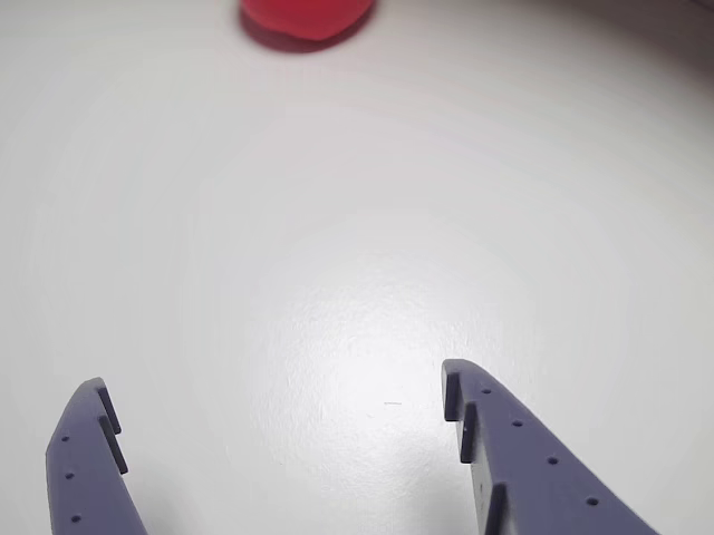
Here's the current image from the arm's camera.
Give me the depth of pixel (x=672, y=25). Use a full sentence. The estimated depth of pixel (x=672, y=25) from the camera is 28.4 centimeters.
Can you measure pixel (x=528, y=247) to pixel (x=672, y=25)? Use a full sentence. Between pixel (x=528, y=247) and pixel (x=672, y=25), the distance is 17.9 centimeters.
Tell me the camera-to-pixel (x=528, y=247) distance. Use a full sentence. In camera coordinates, pixel (x=528, y=247) has a depth of 21.5 centimeters.
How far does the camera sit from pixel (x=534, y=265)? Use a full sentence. The camera is separated from pixel (x=534, y=265) by 21.1 centimeters.
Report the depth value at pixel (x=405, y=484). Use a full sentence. The range from the camera to pixel (x=405, y=484) is 17.3 centimeters.
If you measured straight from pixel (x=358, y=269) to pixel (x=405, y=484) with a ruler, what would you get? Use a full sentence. Pixel (x=358, y=269) and pixel (x=405, y=484) sit about 7.6 centimeters from each other.
